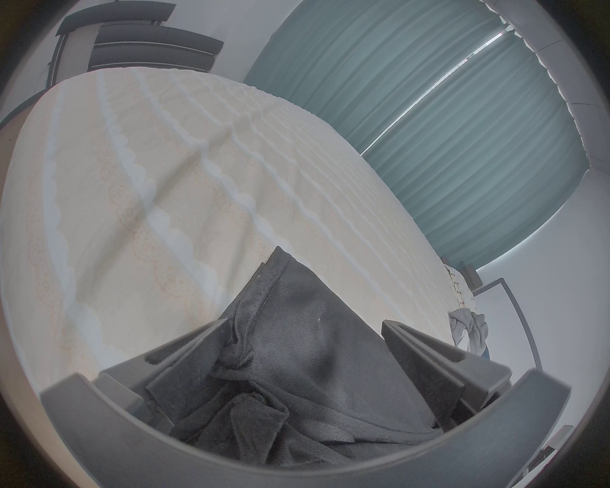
**quick q: the spot at pixel [209, 220] under 7 inches from the cam?**
yes

**Along the viewing direction, how far away is the spot at pixel [408, 309]? I need it in inches. Number only.**
10.3

**What's the as-the-crow-flies distance from the spot at pixel [269, 167] to the spot at pixel [408, 309]? I need it in inches. Number only.**
13.1

**The spot at pixel [248, 289] and the spot at pixel [390, 160]: which of them is farther from the lens?**
spot at pixel [390, 160]

**Say which is more distant from the camera: the spot at pixel [269, 167] or the spot at pixel [157, 306].**
spot at pixel [269, 167]

**Along the viewing direction, how far away is the spot at pixel [388, 329]? I need it in inches. Number only.**
3.2

